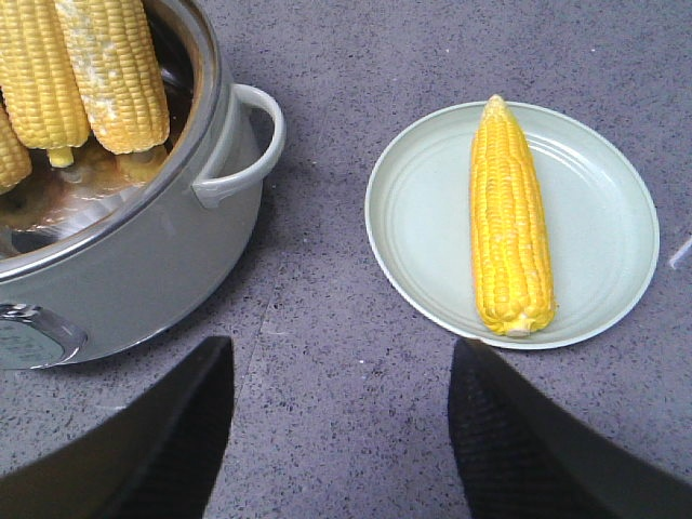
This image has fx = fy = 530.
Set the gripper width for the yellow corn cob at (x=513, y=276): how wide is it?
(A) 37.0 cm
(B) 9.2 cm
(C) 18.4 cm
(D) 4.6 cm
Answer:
(D) 4.6 cm
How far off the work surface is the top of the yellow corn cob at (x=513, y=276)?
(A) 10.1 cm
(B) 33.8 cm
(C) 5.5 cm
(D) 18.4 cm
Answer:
(C) 5.5 cm
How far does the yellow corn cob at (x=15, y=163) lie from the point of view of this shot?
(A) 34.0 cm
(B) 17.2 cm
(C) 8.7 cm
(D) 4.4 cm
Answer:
(A) 34.0 cm
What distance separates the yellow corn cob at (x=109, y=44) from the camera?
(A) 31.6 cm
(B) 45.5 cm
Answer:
(A) 31.6 cm
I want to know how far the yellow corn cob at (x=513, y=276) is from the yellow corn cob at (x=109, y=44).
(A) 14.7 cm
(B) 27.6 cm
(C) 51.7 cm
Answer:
(B) 27.6 cm
